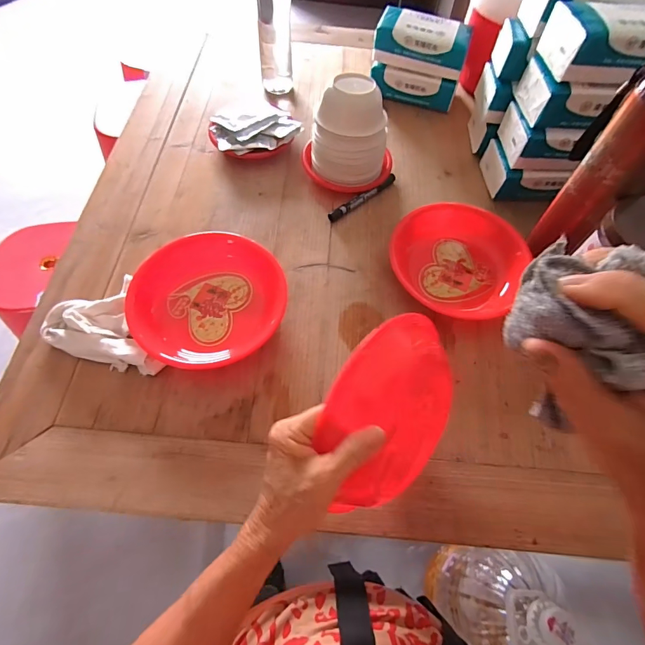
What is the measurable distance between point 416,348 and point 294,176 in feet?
1.368

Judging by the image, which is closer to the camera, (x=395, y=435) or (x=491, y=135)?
(x=395, y=435)

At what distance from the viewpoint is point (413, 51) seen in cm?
64.6

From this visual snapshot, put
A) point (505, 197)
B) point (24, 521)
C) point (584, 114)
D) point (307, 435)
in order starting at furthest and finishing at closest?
point (24, 521) > point (505, 197) > point (584, 114) > point (307, 435)

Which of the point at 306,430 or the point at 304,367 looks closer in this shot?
the point at 306,430

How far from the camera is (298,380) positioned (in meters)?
0.473

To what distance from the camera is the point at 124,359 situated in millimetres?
459

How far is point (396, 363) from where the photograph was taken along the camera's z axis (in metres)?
0.311

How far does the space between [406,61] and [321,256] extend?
40.8 cm

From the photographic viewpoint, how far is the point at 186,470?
0.425 metres

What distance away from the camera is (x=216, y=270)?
50.5 centimetres

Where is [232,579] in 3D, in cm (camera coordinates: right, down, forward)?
(-6.2, 17.7, 26.7)

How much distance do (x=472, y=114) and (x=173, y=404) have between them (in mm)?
693

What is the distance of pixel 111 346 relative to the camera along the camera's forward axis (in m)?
0.459

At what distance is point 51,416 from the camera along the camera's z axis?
0.449 m

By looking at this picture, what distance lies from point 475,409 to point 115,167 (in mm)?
645

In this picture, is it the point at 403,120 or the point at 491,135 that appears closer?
the point at 491,135

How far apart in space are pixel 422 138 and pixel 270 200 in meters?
0.305

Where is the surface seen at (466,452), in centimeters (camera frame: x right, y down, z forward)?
(16.3, 14.7, 43.7)

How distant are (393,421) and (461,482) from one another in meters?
0.177

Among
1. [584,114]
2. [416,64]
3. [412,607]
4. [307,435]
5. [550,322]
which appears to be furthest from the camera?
[416,64]

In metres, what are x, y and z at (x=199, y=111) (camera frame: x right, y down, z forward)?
(-0.224, -0.385, 0.707)

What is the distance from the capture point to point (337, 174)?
0.600 metres
